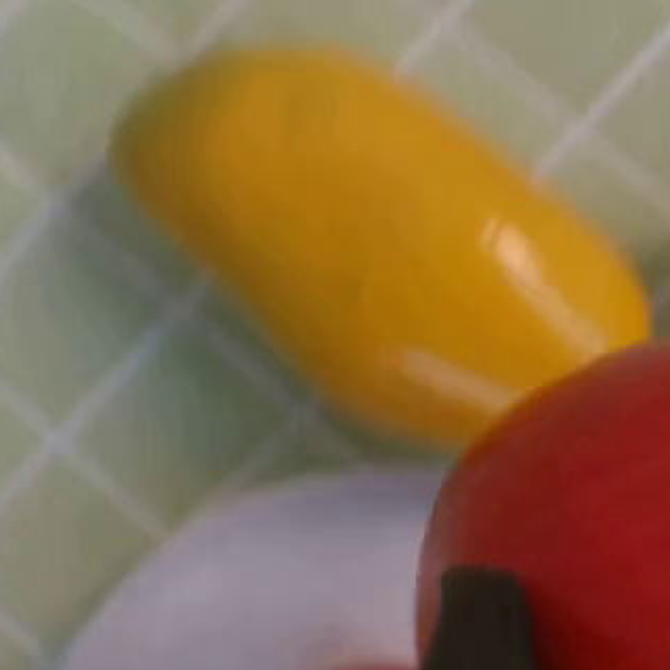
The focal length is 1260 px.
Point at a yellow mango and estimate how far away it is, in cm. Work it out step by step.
Position in the image: (419, 280)
Opposite edges: (284, 349), (465, 128)
Size in the image = sqrt((465 - 284)^2 + (349 - 128)^2) = 286 px
True size: about 6.0 cm
Depth = focal length * true size / size in the image = 1260 * 6.0 / 286 = 26.4 cm
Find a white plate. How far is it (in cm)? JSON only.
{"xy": [284, 587], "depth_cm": 30.6}
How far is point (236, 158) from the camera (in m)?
0.260
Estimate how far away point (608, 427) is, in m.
0.112
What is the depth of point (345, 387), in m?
0.263
